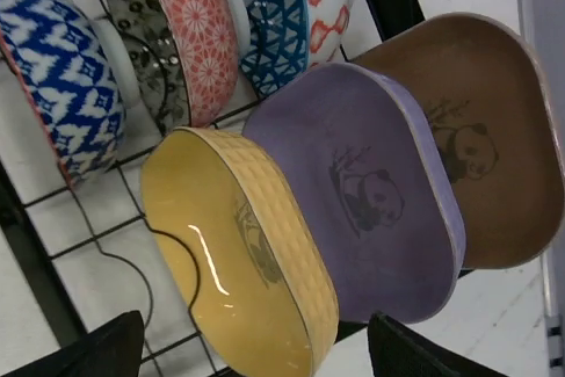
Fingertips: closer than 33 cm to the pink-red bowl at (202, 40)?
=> yep
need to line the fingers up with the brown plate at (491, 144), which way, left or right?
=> right
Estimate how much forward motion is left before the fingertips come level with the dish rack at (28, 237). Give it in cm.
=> approx. 10.2 cm
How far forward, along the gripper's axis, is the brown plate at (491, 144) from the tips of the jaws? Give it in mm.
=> approx. 135 mm
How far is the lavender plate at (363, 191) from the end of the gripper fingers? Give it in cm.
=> approx. 15.0 cm
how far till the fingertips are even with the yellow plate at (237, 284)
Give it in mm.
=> approx. 87 mm
